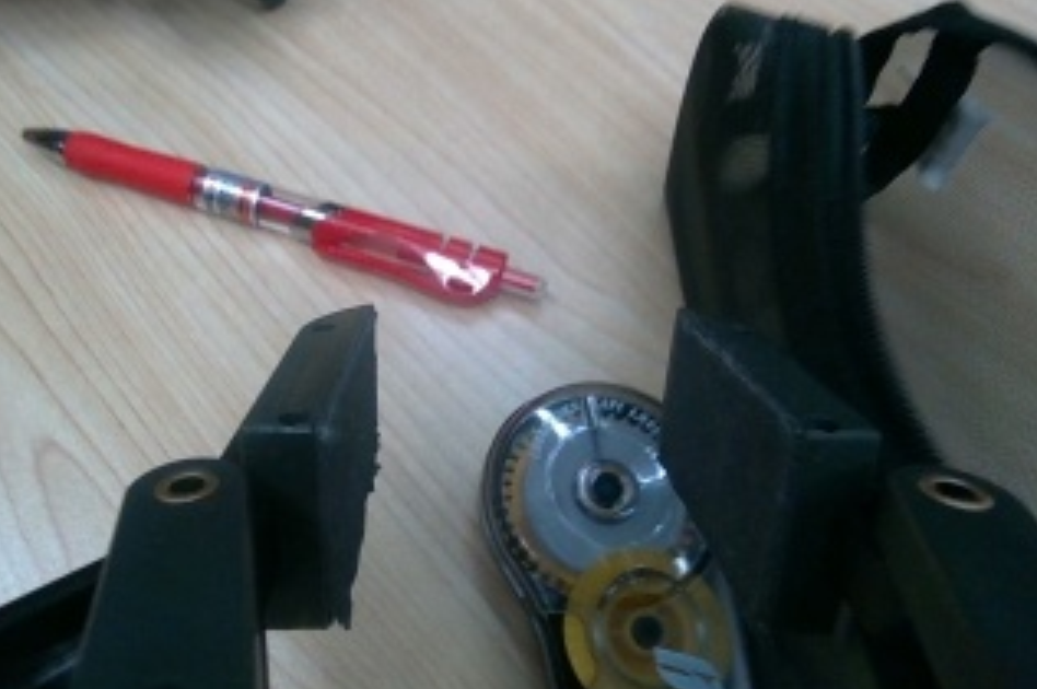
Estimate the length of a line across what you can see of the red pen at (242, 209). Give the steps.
Real size ~ 13.4 cm
Edges: (61, 158), (538, 294)
Size in the image = sqrt((538 - 61)**2 + (294 - 158)**2) = 496 px
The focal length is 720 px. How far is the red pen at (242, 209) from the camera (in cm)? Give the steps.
Distance = focal length * real size / size in the image = 720 * 13.4 / 496 = 19.5 cm
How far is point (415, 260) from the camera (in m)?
0.180
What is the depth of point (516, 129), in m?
0.218
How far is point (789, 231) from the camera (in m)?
0.114
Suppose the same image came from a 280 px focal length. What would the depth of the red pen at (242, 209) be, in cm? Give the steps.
Distance = focal length * real size / size in the image = 280 * 13.4 / 496 = 7.6 cm
